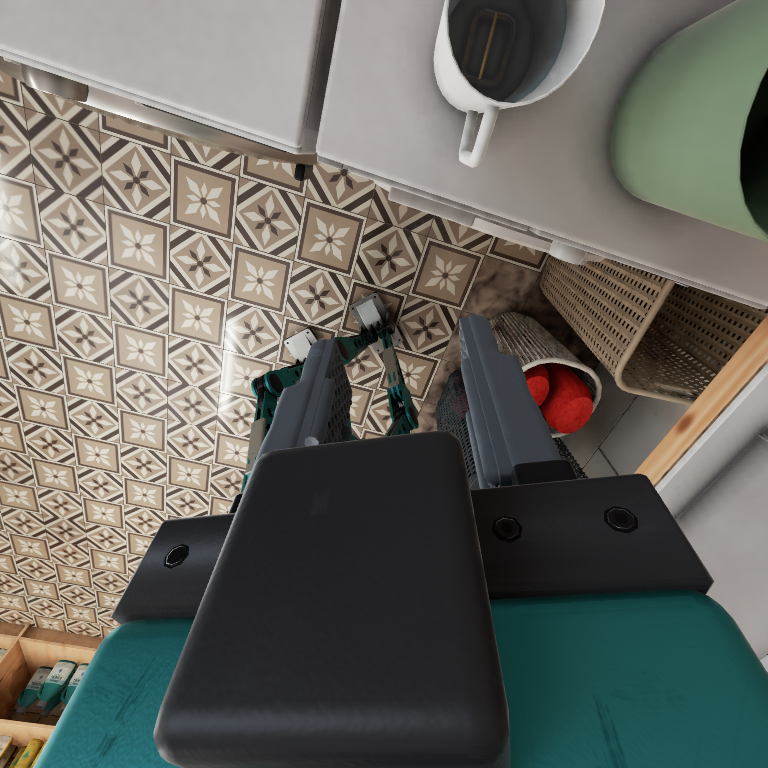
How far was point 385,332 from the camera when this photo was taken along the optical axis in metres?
1.279

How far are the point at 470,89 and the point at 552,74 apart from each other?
79 mm

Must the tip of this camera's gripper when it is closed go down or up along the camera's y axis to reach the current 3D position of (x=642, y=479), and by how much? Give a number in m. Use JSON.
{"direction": "down", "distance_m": 0.027}

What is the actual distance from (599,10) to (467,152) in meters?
0.116

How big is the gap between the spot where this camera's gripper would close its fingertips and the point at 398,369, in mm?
1042

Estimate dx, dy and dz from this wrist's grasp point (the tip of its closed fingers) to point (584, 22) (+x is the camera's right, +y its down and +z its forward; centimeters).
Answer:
(12.8, -23.3, 10.6)

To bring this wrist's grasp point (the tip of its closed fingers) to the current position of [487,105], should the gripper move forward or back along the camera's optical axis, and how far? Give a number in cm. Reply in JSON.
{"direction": "forward", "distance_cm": 12.3}

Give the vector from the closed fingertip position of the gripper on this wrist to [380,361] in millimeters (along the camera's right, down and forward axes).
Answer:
(-21, -75, 1327)

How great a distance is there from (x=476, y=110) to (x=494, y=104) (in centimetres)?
8.3

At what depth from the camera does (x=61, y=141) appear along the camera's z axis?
1136mm

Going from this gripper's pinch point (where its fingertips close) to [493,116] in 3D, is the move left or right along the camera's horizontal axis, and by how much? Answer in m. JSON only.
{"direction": "right", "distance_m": 0.072}

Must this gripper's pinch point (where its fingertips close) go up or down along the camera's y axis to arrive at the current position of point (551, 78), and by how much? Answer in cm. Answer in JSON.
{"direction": "up", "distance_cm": 21.5}

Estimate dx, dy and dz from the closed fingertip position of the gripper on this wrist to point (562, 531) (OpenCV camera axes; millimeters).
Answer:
(22, 34, -95)

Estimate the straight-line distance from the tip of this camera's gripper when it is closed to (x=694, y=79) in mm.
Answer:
318

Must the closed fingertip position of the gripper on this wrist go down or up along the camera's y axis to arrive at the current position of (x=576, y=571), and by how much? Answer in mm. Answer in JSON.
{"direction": "down", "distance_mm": 38}

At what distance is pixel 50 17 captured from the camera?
14.03 inches

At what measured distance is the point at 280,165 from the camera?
3.799 ft

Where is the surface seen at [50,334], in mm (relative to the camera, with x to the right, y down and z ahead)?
(-1240, -184, 1451)

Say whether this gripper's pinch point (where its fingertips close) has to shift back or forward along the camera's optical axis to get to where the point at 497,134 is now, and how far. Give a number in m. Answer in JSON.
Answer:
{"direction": "forward", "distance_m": 0.239}

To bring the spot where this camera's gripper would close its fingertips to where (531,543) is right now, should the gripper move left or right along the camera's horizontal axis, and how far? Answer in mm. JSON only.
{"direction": "right", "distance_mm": 16}
